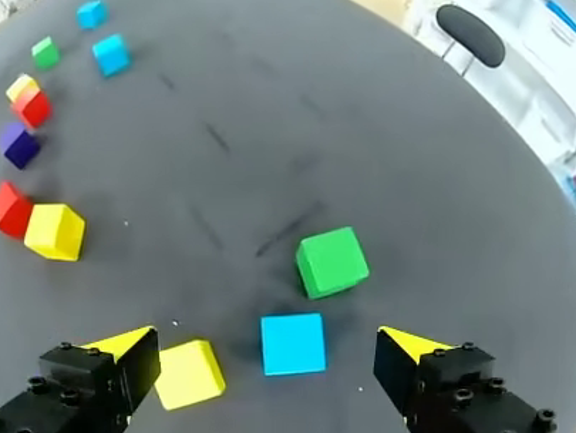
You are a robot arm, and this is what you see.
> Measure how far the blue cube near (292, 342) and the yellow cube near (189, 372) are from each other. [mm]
About 53 millimeters.
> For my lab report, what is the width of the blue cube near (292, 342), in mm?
That'd be about 31 millimeters.
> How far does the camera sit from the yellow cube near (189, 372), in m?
Roughly 0.13 meters.
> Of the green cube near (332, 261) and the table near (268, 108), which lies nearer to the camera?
It's the green cube.
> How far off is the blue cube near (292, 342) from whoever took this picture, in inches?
Depth: 5 inches.
